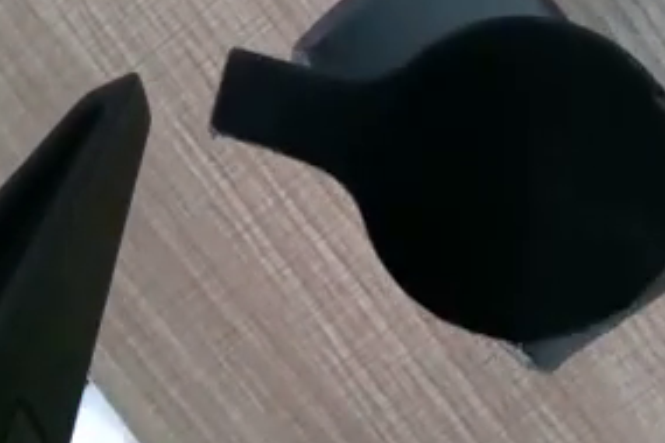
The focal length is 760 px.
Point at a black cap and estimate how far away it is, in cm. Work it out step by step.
Position in the image: (526, 197)
Endpoints: (437, 43), (475, 329)
Apparent size = √((475 - 437)² + (329 - 43)²) = 289 px
True size ≈ 2.8 cm
Distance = focal length × true size / apparent size = 760 × 2.8 / 289 = 7.4 cm
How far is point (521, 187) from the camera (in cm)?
7.2
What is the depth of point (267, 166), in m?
0.213
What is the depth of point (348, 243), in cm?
21.2
